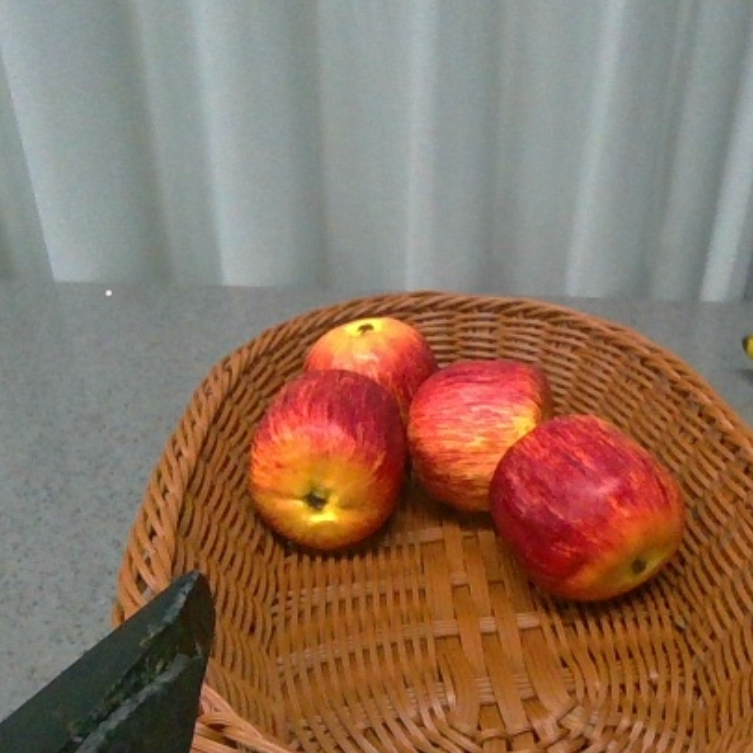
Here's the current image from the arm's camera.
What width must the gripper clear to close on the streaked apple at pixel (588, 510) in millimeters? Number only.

71

